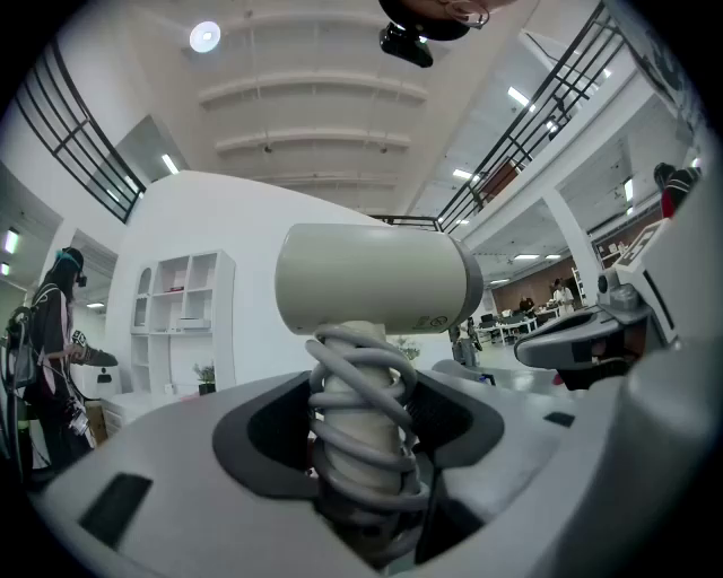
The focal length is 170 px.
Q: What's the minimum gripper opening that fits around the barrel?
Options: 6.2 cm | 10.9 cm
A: 6.2 cm
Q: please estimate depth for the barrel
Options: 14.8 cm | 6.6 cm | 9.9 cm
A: 9.9 cm
